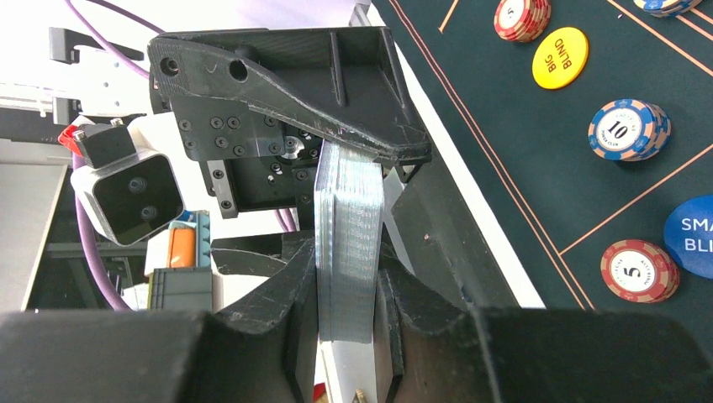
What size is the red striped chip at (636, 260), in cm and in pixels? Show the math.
Real size ≈ 4.0 cm
Edges: (636, 239), (636, 301)
Size in pixels = 301 - 239 = 62 px
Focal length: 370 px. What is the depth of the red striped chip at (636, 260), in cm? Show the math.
Depth = focal length × real size / size in pixels = 370 × 4.0 / 62 = 23.9 cm
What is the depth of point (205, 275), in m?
2.268
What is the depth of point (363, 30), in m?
0.156
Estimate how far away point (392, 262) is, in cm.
11.3
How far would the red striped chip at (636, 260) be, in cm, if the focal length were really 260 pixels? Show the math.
Depth = focal length × real size / size in pixels = 260 × 4.0 / 62 = 16.8 cm
